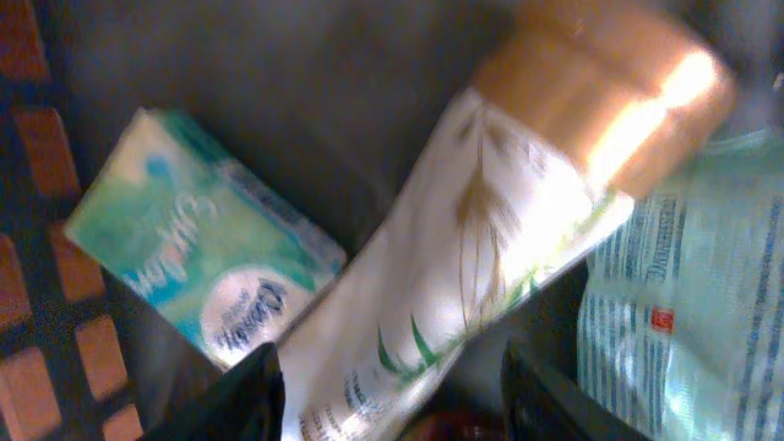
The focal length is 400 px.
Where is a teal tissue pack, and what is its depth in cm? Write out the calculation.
Location: (202, 262)
Edge pixels: (109, 161), (293, 319)
Span in the image = √((293 - 109)² + (319 - 161)²) = 243 px
Real span ≈ 7.1 cm
Depth = focal length × real span / span in the image = 400 × 7.1 / 243 = 11.7 cm
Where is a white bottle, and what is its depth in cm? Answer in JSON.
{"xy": [453, 282], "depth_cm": 8.2}
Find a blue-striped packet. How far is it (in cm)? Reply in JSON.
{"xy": [692, 308], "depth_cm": 8.6}
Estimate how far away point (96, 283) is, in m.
0.14
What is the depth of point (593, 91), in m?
0.07
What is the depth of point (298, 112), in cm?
13.2
